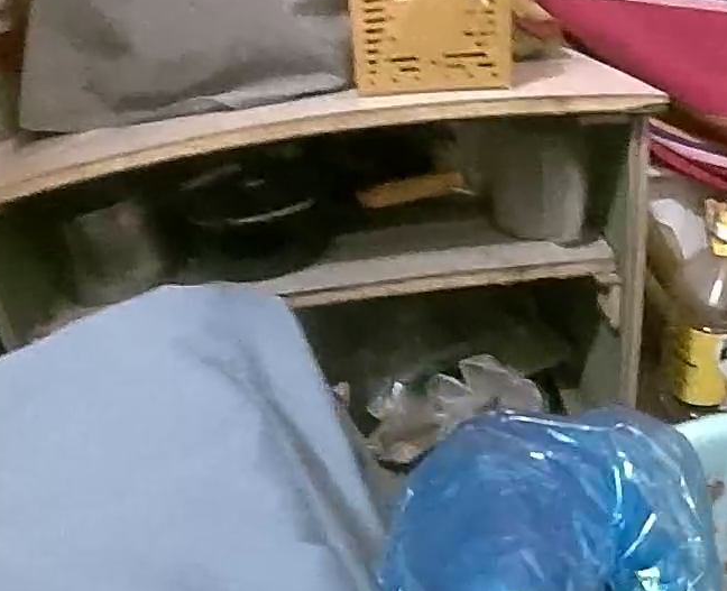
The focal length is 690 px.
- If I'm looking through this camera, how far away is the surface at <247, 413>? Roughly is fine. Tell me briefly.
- 324 mm, roughly.
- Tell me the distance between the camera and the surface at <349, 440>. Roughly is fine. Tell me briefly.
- 360 mm, roughly.
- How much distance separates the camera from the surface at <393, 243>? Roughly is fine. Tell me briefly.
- 819 mm or so.
